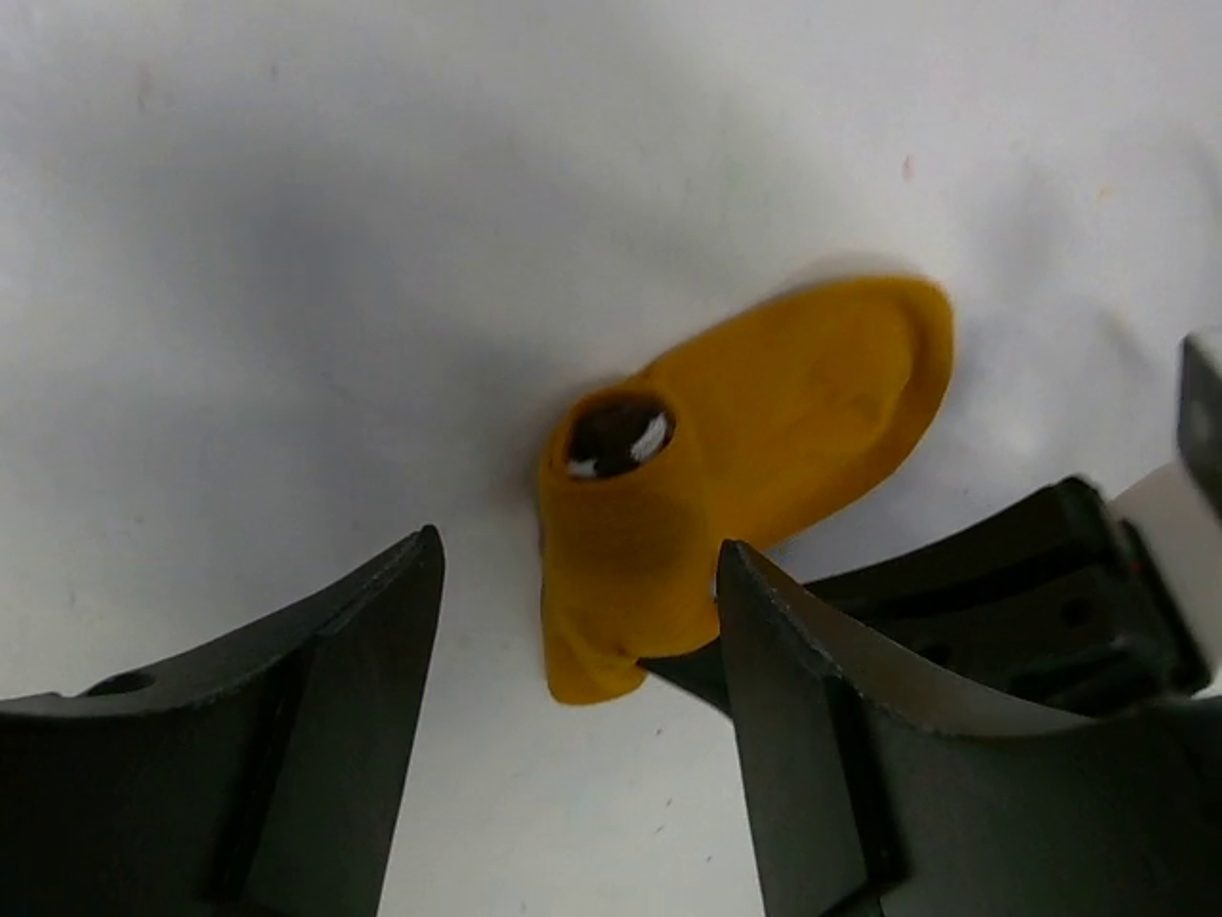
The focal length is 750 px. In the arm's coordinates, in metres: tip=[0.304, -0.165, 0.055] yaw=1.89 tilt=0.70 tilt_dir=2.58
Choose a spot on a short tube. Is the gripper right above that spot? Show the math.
Short tube: at (615, 545)
Going straight down, the gripper lands at: (482, 462)
Gap right in the image ≈ 0.020 m
Gap up in the image ≈ -0.015 m
Image right, in the arm's axes = (cos(yaw), sin(yaw)) = (cos(1.89), sin(1.89)) = (-0.314, 0.949)
Image up, in the arm's axes = (-sin(yaw), cos(yaw)) = (-0.949, -0.314)
Move = gap right * image right + gap up * image up = 0.020 * (-0.314, 0.949) + (-0.015) * (-0.949, -0.314) = (0.008, 0.024) m
Goal = tip + move = (0.304, -0.165) + (0.008, 0.024) = (0.312, -0.141) m
Length of the move = sqrt(0.008^2 + 0.024^2) = 0.025 m
Lined up (within 0.02 m)? 0.025 >= 0.02, so no
